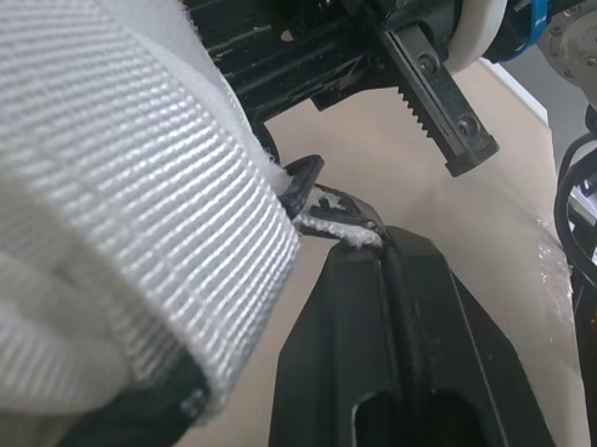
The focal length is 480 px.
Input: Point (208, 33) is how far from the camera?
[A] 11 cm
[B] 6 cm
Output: [A] 11 cm
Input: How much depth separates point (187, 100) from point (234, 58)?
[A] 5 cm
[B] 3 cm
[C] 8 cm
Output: [A] 5 cm
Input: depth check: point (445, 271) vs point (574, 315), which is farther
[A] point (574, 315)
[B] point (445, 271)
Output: [A] point (574, 315)
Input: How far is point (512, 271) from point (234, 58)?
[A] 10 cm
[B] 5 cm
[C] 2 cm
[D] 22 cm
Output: [D] 22 cm
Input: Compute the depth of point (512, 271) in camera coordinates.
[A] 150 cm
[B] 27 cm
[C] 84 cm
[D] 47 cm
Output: [B] 27 cm
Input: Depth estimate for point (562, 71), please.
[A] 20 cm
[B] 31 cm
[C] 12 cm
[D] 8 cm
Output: [A] 20 cm
